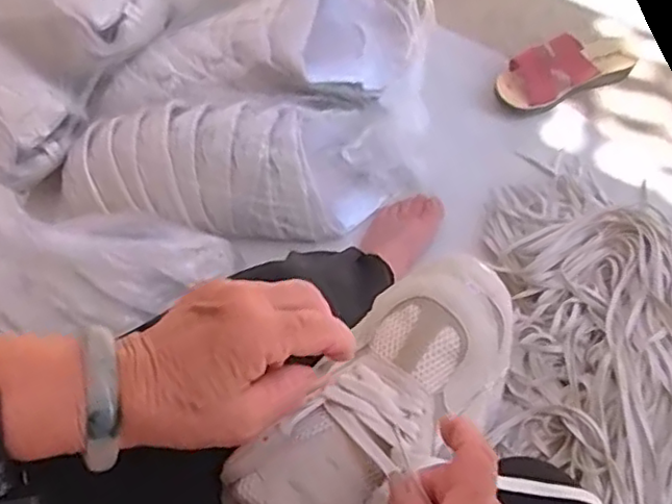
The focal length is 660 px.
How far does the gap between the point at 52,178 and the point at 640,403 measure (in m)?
0.76

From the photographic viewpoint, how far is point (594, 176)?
935mm

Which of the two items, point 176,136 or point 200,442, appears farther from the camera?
point 176,136

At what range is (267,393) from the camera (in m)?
0.31

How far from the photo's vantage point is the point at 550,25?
42.39 inches

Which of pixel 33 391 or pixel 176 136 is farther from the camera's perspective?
pixel 176 136

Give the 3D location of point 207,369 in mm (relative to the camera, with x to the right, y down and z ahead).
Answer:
(-56, 51, 286)

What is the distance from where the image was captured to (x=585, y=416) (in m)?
0.72

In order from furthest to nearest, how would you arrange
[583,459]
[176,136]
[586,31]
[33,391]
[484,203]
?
[586,31]
[484,203]
[176,136]
[583,459]
[33,391]

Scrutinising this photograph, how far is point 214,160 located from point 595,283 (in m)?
0.48

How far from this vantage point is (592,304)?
0.79 meters

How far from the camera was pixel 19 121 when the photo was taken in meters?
0.79

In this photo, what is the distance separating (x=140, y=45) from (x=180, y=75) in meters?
0.08

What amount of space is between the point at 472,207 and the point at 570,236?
0.14m

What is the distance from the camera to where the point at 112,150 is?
0.80 metres

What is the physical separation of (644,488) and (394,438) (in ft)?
1.42

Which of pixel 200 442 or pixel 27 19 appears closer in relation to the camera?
pixel 200 442

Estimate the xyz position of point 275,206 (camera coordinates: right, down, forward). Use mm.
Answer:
(-75, -56, 817)

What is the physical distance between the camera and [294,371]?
32.2 centimetres

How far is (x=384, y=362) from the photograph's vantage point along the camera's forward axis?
1.324ft

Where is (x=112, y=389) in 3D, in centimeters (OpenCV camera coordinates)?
(-9.5, 5.9, 28.0)

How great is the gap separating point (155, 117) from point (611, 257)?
1.887 feet

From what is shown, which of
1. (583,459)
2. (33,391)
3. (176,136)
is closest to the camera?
(33,391)
